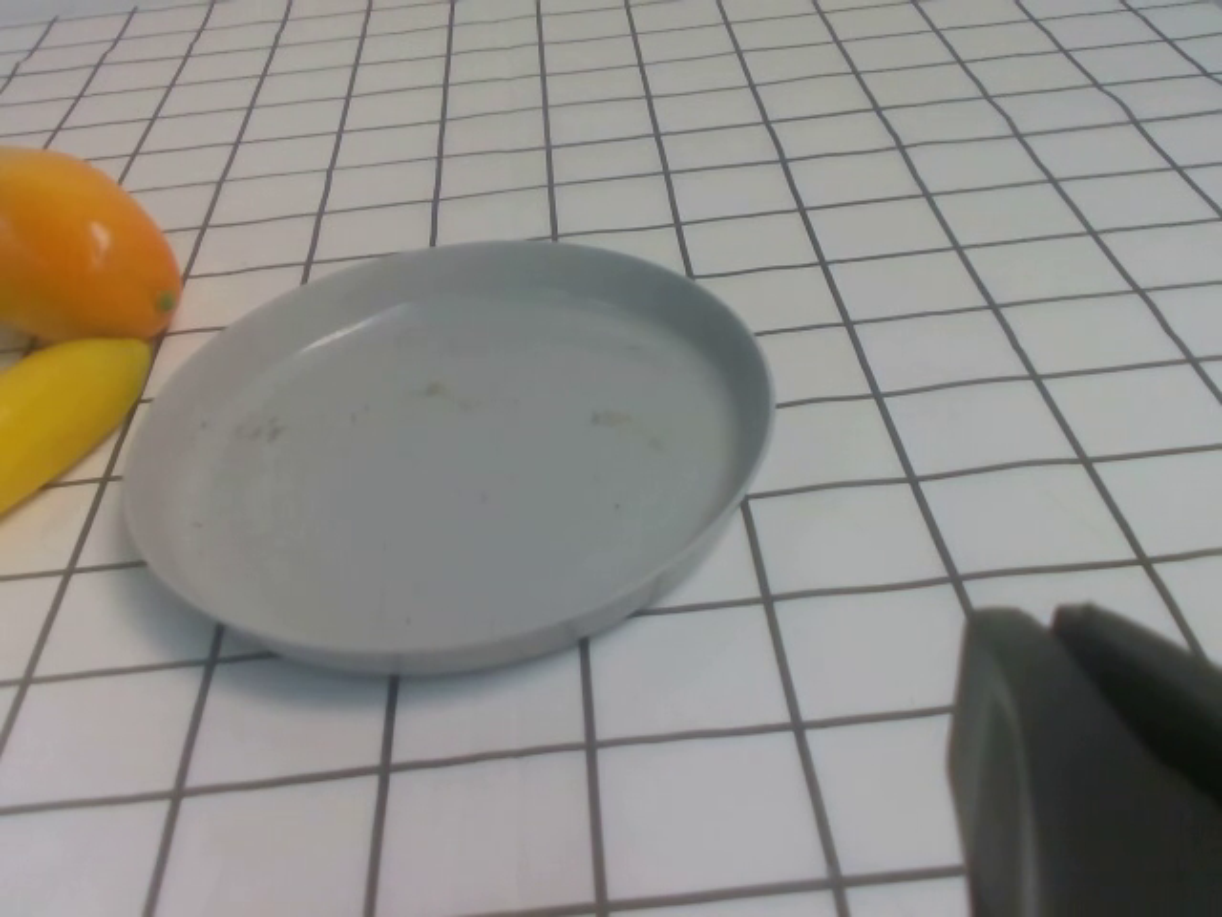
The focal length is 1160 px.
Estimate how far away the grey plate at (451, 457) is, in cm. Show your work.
True size ≈ 18.9 cm
Opposite edges: (125, 511), (771, 408)
Size in pixels = √((771 - 125)² + (511 - 408)²) = 654 px
Distance from the camera = focal length · true size / size in pixels = 1160 · 18.9 / 654 = 33.5 cm
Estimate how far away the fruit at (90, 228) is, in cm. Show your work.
True size ≈ 5.7 cm
Opposite edges: (90, 167), (90, 335)
Size in pixels = 335 - 167 = 168 px
Distance from the camera = focal length · true size / size in pixels = 1160 · 5.7 / 168 = 39.4 cm
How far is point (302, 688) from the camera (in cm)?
29.8
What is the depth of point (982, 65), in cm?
52.8
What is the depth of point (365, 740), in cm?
28.4
